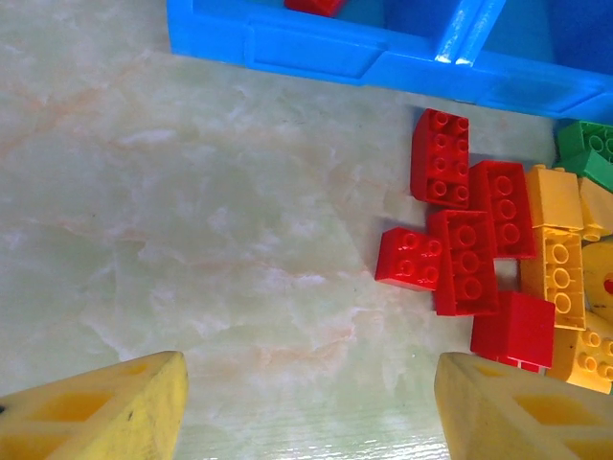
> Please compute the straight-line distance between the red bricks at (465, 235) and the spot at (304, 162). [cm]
11.0 centimetres
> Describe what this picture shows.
A pair of yellow gripper fingers is above a pale, marble-patterned surface with red, yellow and green toy bricks on the right and a blue plastic container at the top.
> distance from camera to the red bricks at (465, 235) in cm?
23.5 centimetres
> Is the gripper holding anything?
No, the gripper's jaws are open with nothing between them.
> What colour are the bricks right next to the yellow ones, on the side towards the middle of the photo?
The bricks next to the yellow ones on that side are red.
